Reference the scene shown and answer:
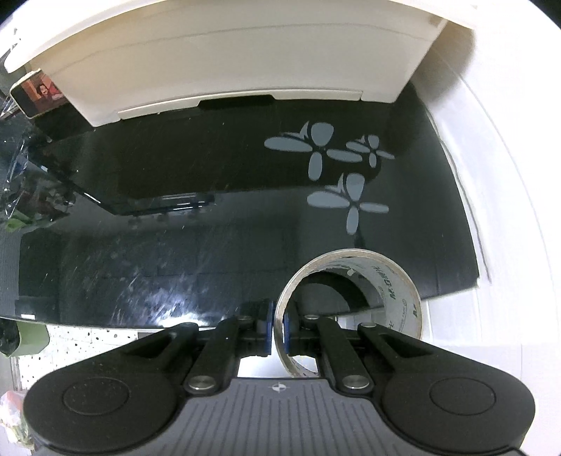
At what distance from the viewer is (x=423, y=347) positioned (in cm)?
7.2

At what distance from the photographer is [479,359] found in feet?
0.715

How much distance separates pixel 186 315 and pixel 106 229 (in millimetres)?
114

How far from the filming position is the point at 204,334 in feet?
0.288

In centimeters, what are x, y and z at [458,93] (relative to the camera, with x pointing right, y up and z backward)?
(19.8, 17.6, -21.0)

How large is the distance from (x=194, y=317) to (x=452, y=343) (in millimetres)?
312

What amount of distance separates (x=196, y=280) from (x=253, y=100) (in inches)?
7.37

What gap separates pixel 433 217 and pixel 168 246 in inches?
9.42

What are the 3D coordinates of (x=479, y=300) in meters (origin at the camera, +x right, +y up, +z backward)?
(0.217, -0.060, -0.226)

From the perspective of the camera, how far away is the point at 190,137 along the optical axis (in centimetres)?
22.3

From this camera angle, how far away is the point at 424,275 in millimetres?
203

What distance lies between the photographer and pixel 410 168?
0.228 m

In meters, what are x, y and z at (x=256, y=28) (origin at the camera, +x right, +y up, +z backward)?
(-0.024, 0.177, -0.154)

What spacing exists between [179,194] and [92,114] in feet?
0.517

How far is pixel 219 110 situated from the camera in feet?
0.762

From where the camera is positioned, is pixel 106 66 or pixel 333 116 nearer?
pixel 106 66

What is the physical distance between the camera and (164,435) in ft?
0.131

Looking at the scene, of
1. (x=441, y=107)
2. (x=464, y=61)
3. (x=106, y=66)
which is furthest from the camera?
(x=441, y=107)

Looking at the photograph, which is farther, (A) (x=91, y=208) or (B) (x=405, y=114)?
(B) (x=405, y=114)

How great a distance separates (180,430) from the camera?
0.042 meters

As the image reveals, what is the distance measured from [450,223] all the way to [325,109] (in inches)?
6.72

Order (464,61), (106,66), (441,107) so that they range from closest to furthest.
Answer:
(106,66) < (464,61) < (441,107)
